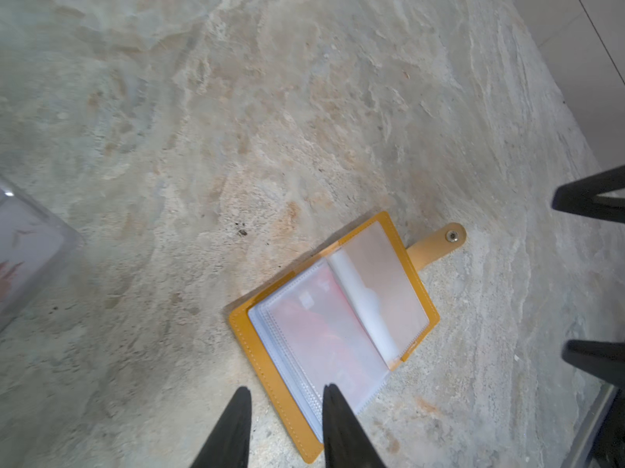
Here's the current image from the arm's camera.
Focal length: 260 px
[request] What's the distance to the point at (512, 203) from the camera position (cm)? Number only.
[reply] 35.3
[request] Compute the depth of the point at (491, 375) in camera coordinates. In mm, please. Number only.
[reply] 264
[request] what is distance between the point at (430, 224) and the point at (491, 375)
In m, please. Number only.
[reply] 0.147
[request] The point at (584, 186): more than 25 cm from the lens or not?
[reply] nope
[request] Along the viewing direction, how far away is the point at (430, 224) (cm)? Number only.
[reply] 27.8
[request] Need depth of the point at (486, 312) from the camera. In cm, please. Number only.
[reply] 28.3
